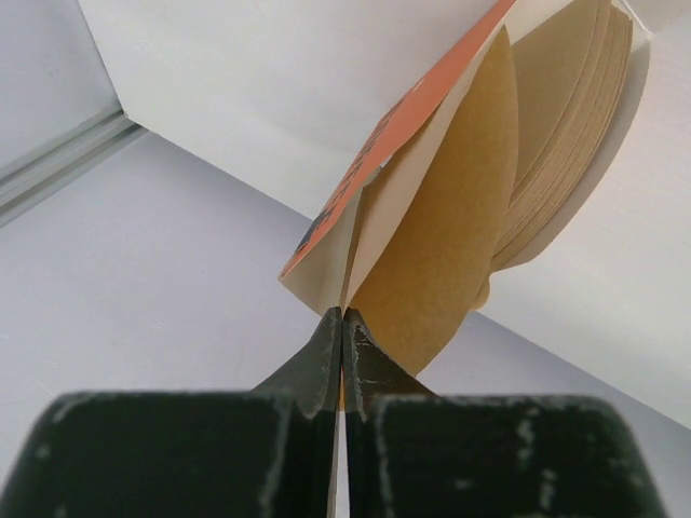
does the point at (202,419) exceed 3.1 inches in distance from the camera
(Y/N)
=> N
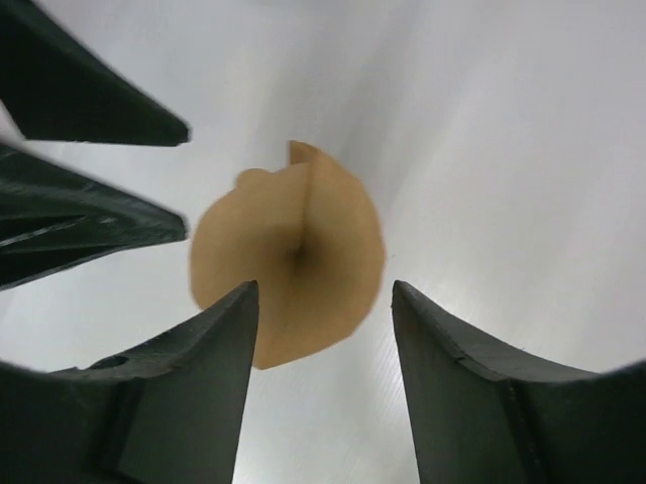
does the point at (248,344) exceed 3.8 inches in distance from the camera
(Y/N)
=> Y
